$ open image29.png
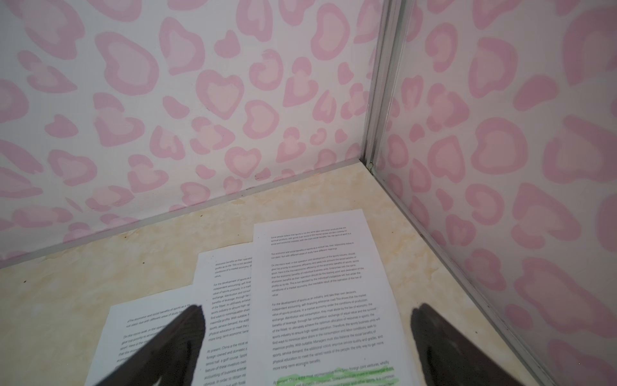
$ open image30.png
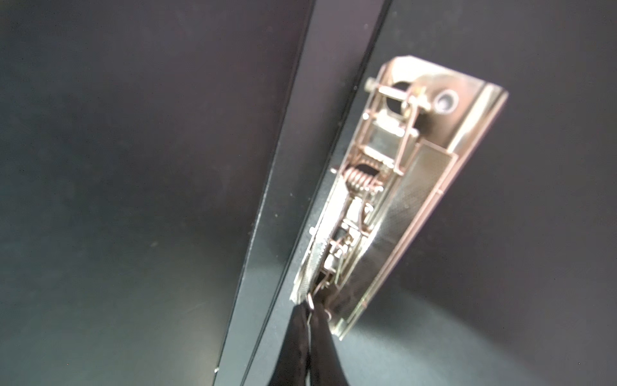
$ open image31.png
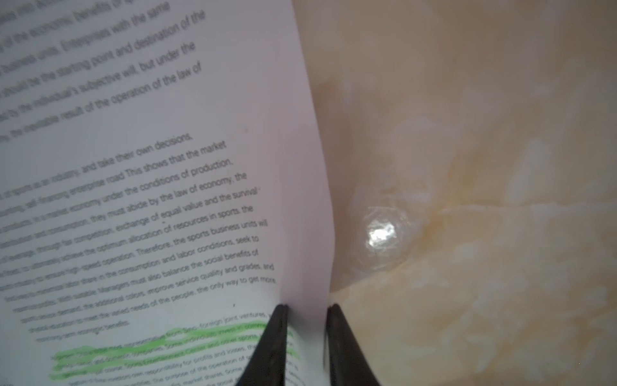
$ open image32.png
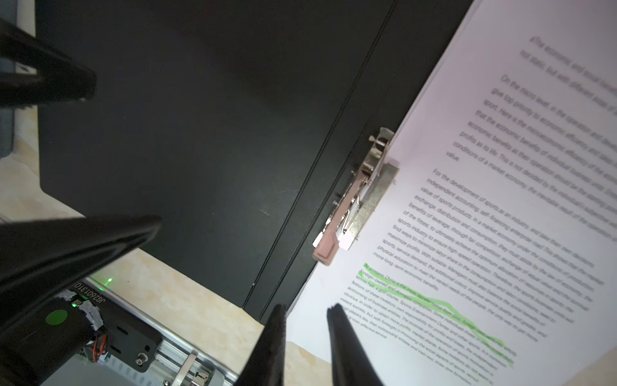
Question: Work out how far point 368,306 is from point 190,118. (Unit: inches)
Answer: 8.1 inches

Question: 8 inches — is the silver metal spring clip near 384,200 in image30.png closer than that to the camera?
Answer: yes

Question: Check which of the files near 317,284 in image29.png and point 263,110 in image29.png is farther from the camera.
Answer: point 263,110 in image29.png

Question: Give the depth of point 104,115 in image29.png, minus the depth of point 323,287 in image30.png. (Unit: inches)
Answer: 8.6 inches

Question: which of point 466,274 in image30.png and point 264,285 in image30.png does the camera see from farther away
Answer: point 264,285 in image30.png

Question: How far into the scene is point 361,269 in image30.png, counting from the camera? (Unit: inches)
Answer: 3.6 inches

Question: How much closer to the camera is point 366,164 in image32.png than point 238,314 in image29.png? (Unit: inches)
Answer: 6.4 inches

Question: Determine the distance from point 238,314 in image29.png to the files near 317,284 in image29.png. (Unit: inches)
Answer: 4.7 inches

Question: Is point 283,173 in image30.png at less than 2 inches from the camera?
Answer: no

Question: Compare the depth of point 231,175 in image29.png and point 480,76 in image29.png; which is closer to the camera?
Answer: point 480,76 in image29.png

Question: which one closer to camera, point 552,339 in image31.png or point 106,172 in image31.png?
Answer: point 106,172 in image31.png

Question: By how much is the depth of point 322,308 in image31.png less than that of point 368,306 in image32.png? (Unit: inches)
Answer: 3.4 inches

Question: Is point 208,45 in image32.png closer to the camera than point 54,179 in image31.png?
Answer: no

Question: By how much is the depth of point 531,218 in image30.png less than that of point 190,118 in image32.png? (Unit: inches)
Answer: 4.0 inches

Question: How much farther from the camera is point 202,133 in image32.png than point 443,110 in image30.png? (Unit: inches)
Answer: 4.1 inches

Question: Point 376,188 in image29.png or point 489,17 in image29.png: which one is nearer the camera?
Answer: point 489,17 in image29.png

